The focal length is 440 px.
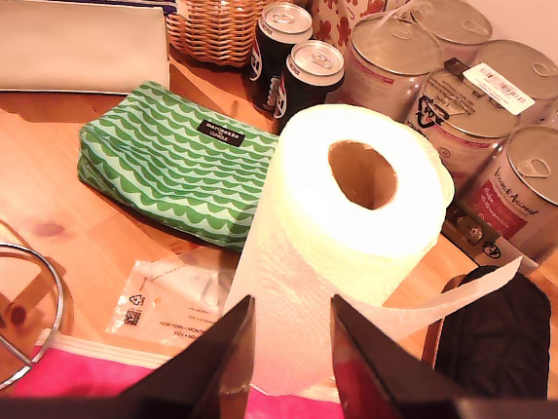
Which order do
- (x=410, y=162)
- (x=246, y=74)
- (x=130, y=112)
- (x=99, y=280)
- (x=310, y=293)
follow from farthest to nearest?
(x=246, y=74) → (x=130, y=112) → (x=99, y=280) → (x=410, y=162) → (x=310, y=293)

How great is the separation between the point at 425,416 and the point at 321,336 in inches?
6.72

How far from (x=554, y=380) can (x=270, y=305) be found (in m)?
0.326

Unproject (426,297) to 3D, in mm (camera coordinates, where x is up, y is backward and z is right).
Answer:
(-88, -437, 147)

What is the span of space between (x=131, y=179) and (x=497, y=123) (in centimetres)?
34.9

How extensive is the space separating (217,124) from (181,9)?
0.450 feet

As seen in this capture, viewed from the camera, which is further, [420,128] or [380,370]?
[420,128]

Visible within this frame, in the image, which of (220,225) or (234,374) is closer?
(234,374)

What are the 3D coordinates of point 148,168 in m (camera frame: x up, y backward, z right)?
(0.040, -0.428, -0.126)

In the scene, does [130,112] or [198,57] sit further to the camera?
[198,57]

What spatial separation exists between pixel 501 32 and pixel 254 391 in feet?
1.670

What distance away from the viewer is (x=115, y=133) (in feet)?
1.469

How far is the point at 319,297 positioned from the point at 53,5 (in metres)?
0.431

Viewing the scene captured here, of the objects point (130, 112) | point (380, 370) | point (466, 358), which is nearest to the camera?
point (380, 370)

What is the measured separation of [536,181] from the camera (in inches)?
15.21

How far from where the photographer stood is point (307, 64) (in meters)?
0.440

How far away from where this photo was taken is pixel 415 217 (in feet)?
0.706

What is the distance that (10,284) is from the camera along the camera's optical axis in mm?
381

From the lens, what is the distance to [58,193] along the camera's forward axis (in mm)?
441

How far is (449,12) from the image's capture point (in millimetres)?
522

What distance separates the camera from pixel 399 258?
0.203 m

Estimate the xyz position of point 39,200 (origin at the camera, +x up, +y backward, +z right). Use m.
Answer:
(0.009, -0.433, -0.232)

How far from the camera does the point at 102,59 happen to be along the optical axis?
1.641 ft
